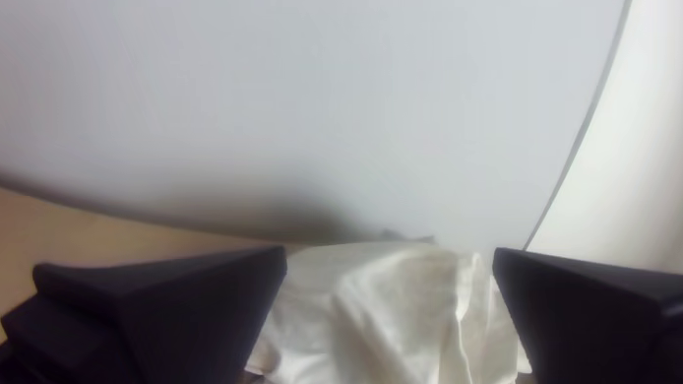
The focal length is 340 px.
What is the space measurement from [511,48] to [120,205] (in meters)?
0.81

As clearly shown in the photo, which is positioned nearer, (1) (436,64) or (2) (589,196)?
(1) (436,64)

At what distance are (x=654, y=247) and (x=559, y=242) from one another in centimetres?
65.6

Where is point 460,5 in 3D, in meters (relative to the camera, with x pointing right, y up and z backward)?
(0.178, 0.292, -0.447)

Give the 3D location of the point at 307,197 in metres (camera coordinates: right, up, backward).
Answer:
(-0.063, -0.010, -0.623)

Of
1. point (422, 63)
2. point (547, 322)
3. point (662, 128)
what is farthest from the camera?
point (662, 128)

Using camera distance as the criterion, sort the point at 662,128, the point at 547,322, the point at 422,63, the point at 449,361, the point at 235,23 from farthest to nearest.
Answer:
the point at 662,128
the point at 422,63
the point at 235,23
the point at 449,361
the point at 547,322

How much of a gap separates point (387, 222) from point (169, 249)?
16.18 inches

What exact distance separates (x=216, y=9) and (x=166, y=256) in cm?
36.2

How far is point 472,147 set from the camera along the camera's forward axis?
59.1 centimetres

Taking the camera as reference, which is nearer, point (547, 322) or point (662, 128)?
point (547, 322)

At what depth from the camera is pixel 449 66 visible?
0.51 m

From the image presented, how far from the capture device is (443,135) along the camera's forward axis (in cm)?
57.4

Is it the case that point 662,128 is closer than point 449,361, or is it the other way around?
point 449,361

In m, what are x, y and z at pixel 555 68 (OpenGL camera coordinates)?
(0.393, 0.230, -0.507)

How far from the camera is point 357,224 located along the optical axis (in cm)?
66.7

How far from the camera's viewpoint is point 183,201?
60.6cm

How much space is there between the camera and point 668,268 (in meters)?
1.03

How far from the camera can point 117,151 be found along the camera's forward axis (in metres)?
0.53

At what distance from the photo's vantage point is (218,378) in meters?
0.07

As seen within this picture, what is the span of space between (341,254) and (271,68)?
0.30 m

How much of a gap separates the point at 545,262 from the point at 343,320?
0.716 feet

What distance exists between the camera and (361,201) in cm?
63.8
